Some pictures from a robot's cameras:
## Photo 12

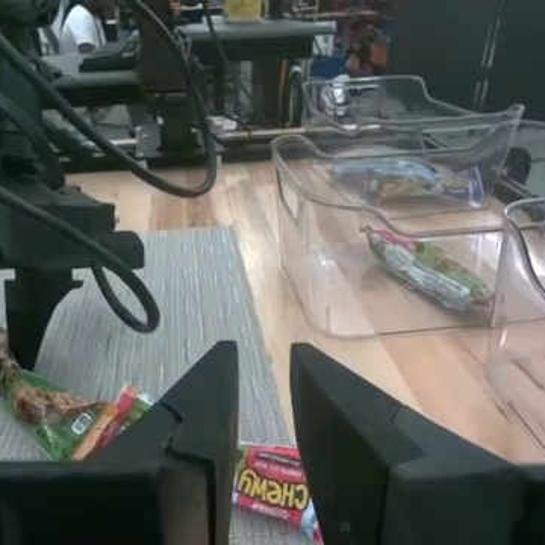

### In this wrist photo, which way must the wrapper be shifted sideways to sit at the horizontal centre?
left

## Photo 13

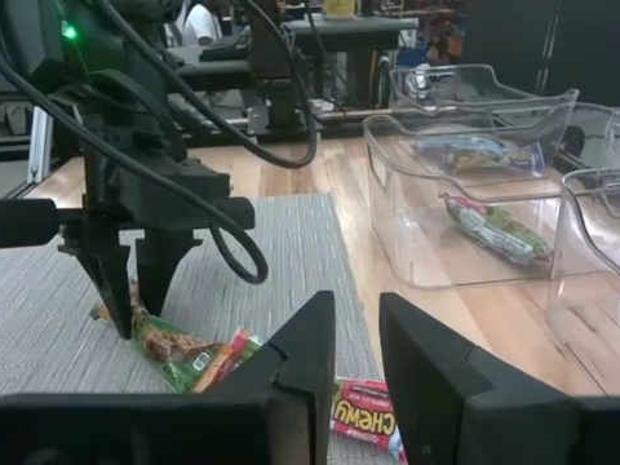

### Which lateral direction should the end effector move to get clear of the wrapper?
left

